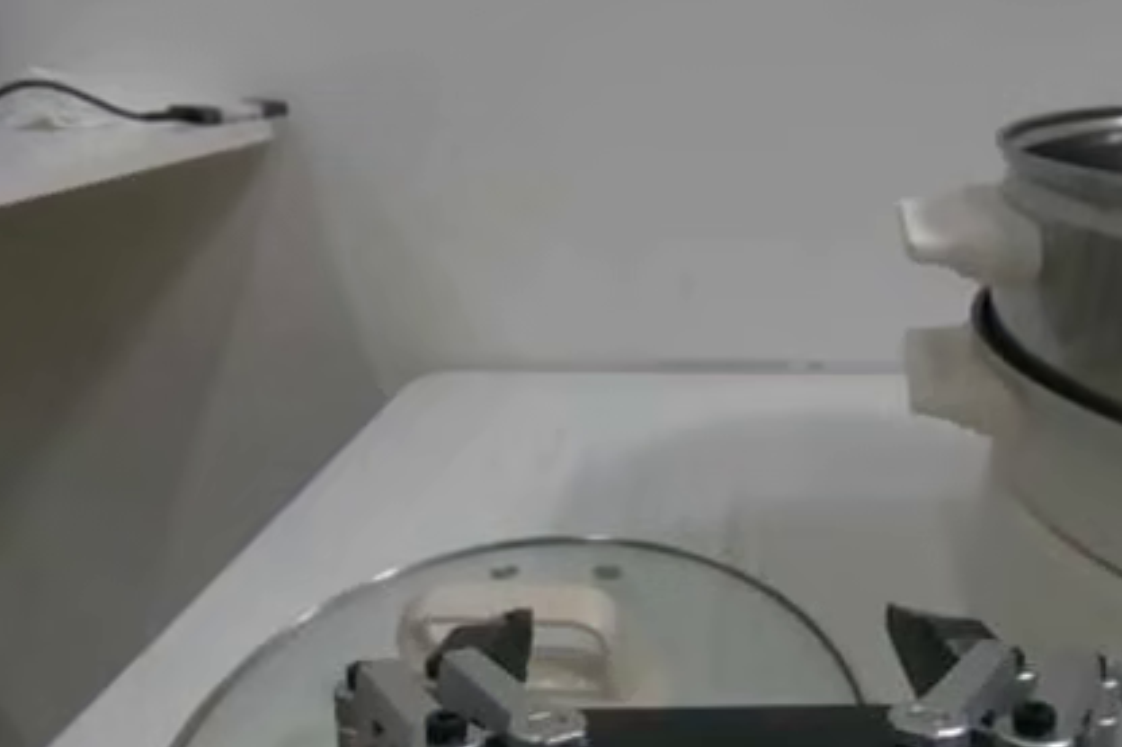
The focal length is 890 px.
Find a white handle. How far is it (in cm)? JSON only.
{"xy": [972, 235], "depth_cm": 31.5}
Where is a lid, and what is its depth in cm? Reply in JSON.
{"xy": [667, 629], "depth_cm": 42.0}
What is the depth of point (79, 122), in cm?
62.5
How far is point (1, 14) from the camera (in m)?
0.676
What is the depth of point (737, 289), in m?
0.699
